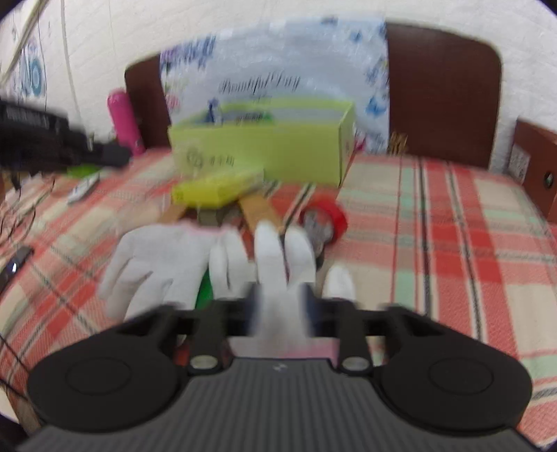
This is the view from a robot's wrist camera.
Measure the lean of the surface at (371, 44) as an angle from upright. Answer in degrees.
roughly 3°

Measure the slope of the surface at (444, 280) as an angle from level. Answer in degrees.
roughly 0°

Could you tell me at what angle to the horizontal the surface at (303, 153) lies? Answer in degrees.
roughly 88°

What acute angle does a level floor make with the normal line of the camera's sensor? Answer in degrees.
roughly 38°

